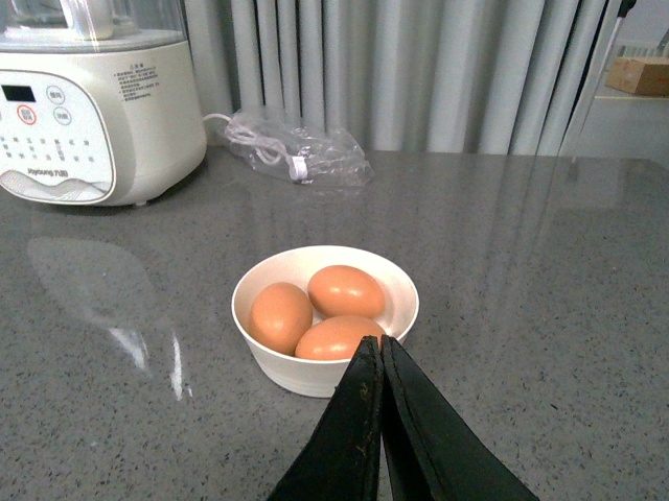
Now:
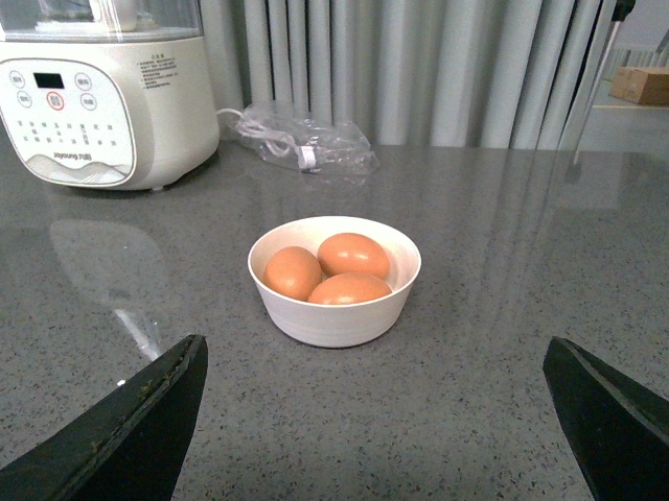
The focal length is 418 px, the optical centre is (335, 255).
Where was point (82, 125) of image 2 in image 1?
[56, 140]
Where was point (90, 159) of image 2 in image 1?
[66, 175]
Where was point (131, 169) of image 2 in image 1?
[110, 186]
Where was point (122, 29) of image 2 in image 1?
[98, 37]
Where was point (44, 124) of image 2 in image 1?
[16, 139]
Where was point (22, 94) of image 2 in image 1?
out of view
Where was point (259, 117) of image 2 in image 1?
[249, 123]
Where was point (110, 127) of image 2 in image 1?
[86, 143]
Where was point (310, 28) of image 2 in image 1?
[301, 30]
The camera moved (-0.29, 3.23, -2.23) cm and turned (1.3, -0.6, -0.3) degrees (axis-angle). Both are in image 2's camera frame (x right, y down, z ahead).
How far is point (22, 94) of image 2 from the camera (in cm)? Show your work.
In image 1: out of view, so can't triangulate
Depth by eye ≈ 42.9 cm
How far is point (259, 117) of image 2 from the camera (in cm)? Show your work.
In image 1: (249, 123)
Lens distortion: small
With the camera's turn undone = (249, 123) rotated by (-1.3, 0.6, 0.3) degrees = (255, 133)
Disparity in y = 133 - 117 = 16 px
Pixels from centre = 133 - 255 = -122 px
Depth = (focal length * move down - pixels from centre * move ahead) / disparity = (418 * 3.23 - (-122) * (-2.23)) / 16 = (1350.14 - 272.06) / 16 = 1078.08 / 16 = 67.4 cm
